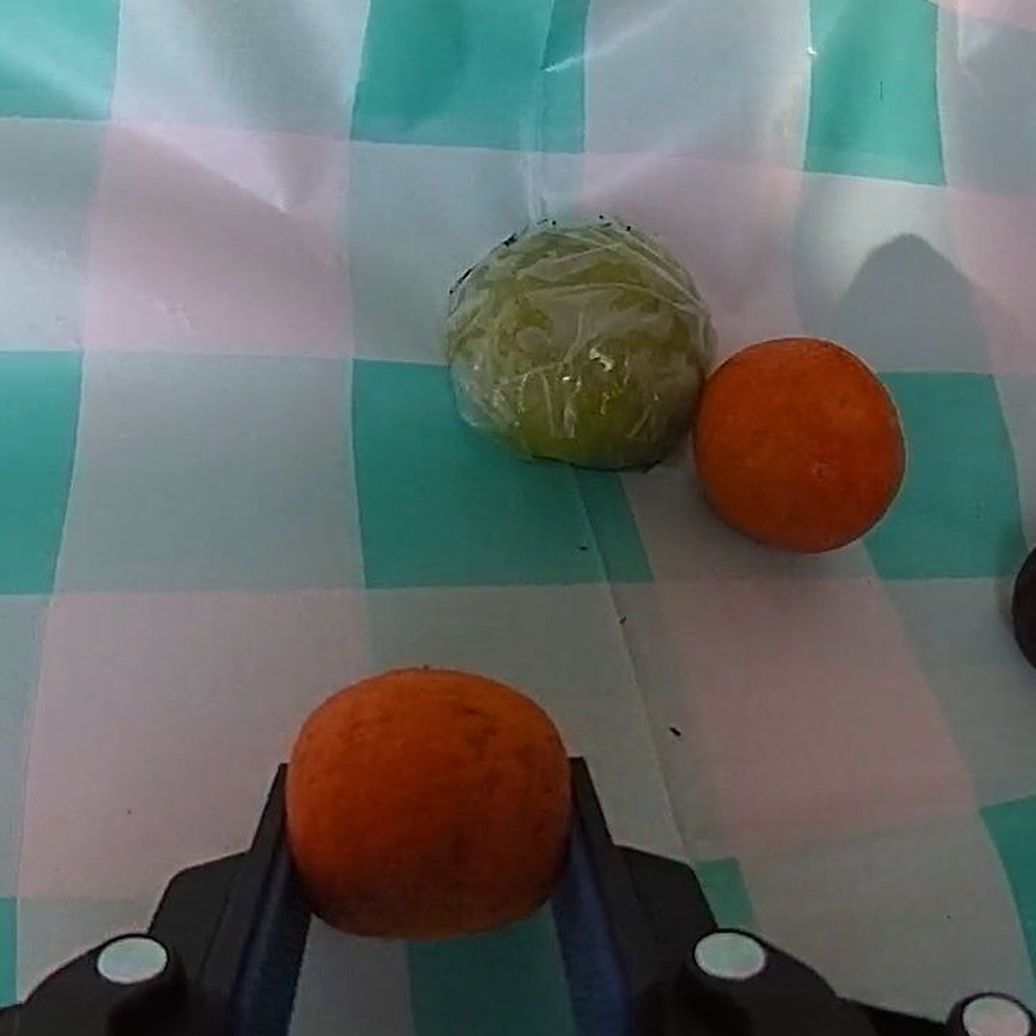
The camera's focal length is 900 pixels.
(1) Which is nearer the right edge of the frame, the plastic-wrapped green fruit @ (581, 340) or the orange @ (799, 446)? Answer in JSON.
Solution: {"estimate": "the orange"}
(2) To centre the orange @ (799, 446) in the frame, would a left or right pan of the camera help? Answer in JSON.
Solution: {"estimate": "right"}
